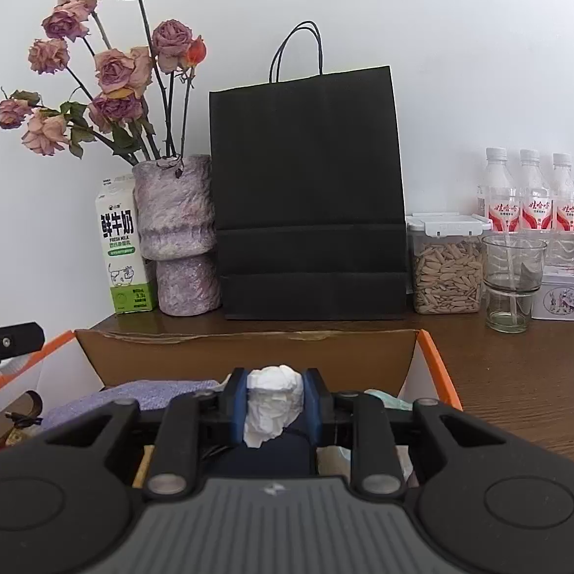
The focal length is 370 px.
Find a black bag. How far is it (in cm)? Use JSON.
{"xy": [306, 157], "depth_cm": 43.9}
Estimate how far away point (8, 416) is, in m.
0.216
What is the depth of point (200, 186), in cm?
50.5
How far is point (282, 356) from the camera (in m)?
0.287
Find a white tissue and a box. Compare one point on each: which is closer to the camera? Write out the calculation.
White tissue: at (273, 386), depth ≈ 13.5 cm
Box: at (132, 276), depth ≈ 57.5 cm
Depths: 13.5 < 57.5
Closer to the camera: white tissue
